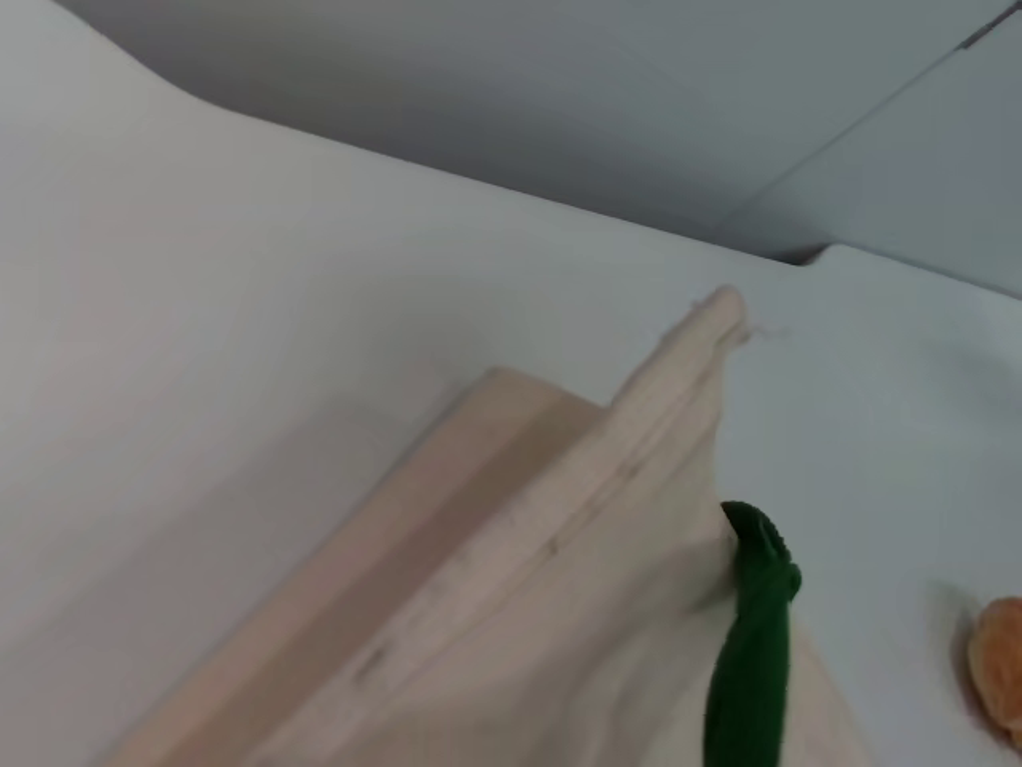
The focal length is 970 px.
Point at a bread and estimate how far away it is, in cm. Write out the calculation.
Position in the image: (995, 646)
Endpoints: (994, 601), (994, 721)
Size in pixels = 721 - 601 = 120 px
True size ≈ 4.6 cm
Distance = focal length · true size / size in pixels = 970 · 4.6 / 120 = 37.2 cm
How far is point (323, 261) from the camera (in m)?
0.28
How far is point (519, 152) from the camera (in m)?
0.39
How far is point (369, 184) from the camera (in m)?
0.31
